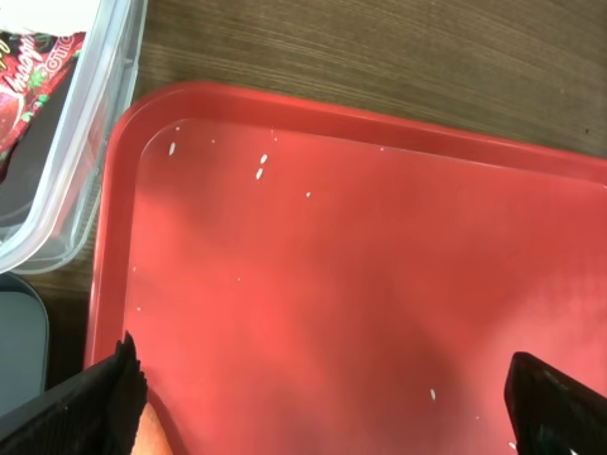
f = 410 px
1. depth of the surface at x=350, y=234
0.251 metres.
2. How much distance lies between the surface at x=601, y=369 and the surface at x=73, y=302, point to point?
It comes to 0.363 metres.
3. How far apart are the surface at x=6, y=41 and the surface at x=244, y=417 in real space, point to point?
Estimated: 0.215 metres.
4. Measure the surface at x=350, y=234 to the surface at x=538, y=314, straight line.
My estimate is 0.159 metres.
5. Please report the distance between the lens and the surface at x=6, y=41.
Its depth is about 0.195 metres.
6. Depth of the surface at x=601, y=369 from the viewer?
It's about 0.302 metres away.
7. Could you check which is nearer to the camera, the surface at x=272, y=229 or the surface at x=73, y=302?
The surface at x=73, y=302 is closer.
